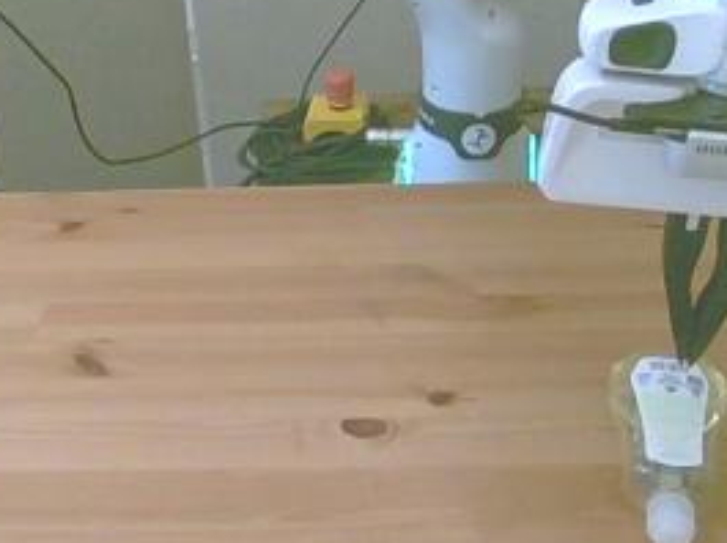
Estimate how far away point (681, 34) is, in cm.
52.2
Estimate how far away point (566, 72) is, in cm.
56.6
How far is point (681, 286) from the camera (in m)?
0.61
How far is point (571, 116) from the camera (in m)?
0.56
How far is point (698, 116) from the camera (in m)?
0.56
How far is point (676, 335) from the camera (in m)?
0.62
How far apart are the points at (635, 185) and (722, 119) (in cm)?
5.4
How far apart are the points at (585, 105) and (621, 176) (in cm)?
4.5
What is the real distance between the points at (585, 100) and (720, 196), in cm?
9.0
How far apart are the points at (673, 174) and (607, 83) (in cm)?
6.4
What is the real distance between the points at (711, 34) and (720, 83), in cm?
3.2
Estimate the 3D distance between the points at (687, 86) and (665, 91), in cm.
1.4
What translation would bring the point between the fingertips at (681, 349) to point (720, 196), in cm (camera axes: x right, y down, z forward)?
-0.1, -8.6, -6.3
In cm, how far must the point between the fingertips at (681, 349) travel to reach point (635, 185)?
11.8
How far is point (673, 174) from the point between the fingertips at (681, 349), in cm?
11.9
